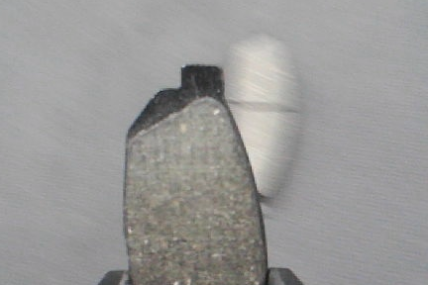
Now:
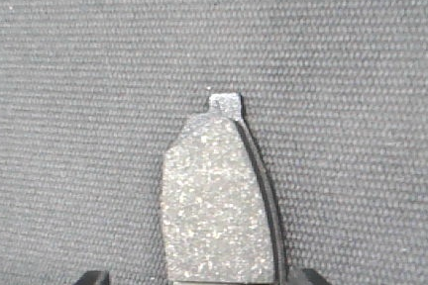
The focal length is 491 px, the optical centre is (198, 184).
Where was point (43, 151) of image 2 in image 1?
[31, 64]
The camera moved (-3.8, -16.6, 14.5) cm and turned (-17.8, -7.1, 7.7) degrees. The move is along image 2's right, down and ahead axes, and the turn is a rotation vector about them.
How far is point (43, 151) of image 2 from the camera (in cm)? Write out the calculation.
Same point in image 1: (31, 64)
Lens distortion: small
Without the rotation = (31, 64) rotated by (17.8, 7.1, -7.7) degrees = (54, -85)
Shift in y = -85 - 151 = -236 px
Pixels from centre = -85 - 184 = -269 px
Depth = (focal length × move down - pixels from centre × move ahead) / shift = (491 × (-16.6) - (-269) × 14.5) / (-236) = (-8150.6 - (-3900.5)) / (-236) = -4250.1 / (-236) = 18.0 cm
